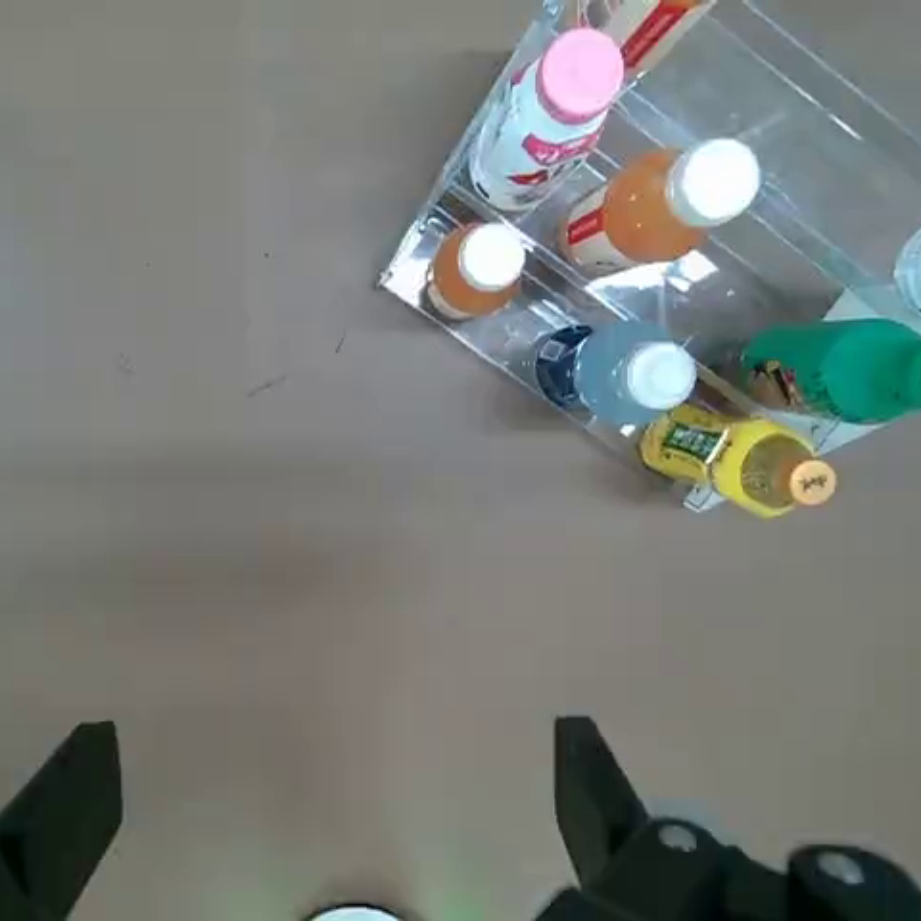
Reaching the drink @ x=653, y=215 means the fingers travel 150 millimetres to the right, 157 millimetres up and 256 millimetres forward.
